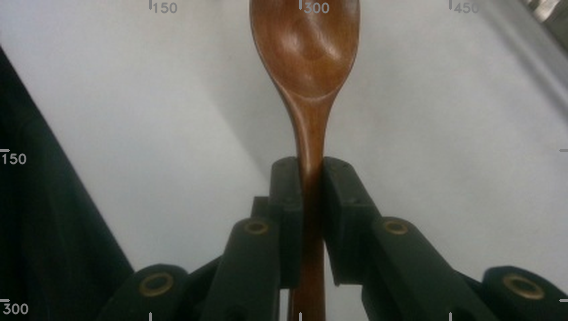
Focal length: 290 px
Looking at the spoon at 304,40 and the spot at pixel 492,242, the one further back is the spot at pixel 492,242.
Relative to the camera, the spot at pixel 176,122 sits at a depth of sixteen centimetres.
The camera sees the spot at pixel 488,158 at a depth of sixteen centimetres.
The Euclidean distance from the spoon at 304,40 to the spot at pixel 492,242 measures fifteen centimetres.
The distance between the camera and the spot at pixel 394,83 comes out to sixteen centimetres.
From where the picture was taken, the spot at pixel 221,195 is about fifteen centimetres away.
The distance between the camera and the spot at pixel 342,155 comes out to sixteen centimetres.
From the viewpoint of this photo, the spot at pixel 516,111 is sixteen centimetres away.
